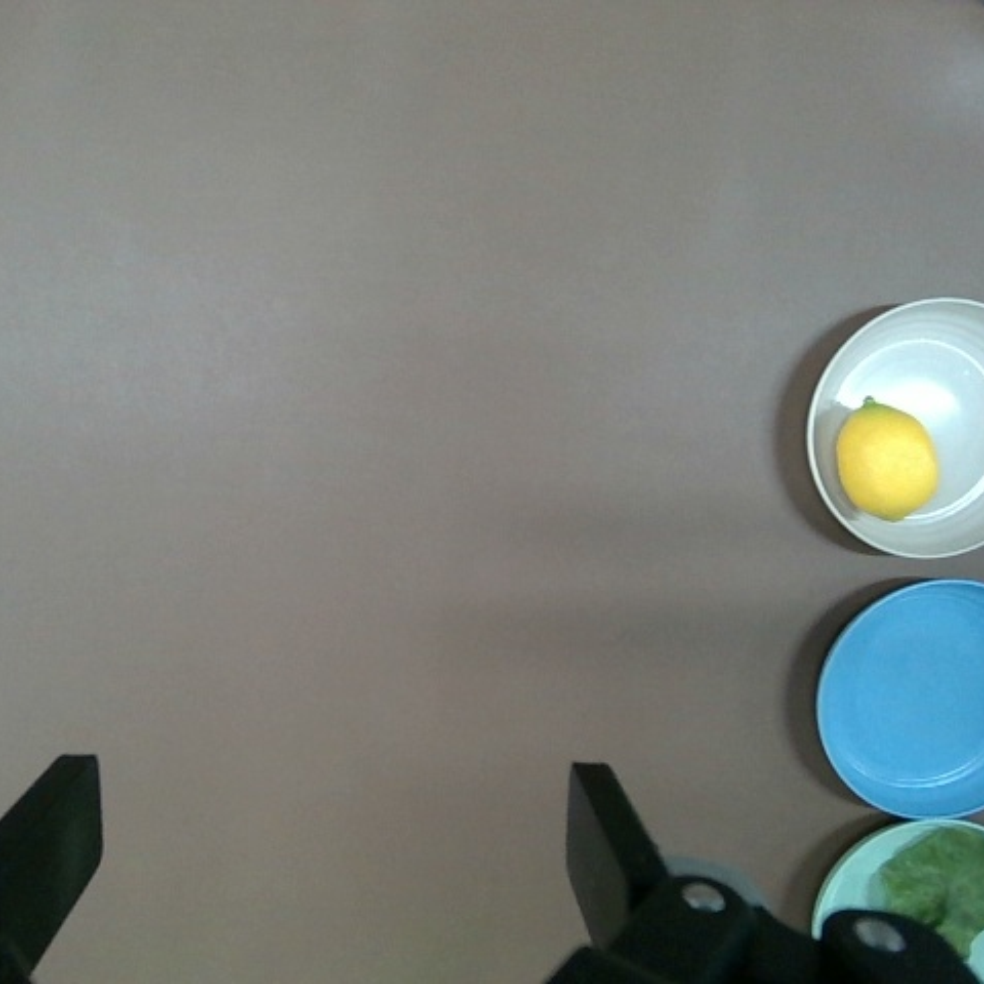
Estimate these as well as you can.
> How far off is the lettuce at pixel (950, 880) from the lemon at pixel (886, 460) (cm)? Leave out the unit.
37
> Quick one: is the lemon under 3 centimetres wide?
Nope
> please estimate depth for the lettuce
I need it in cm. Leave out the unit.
65
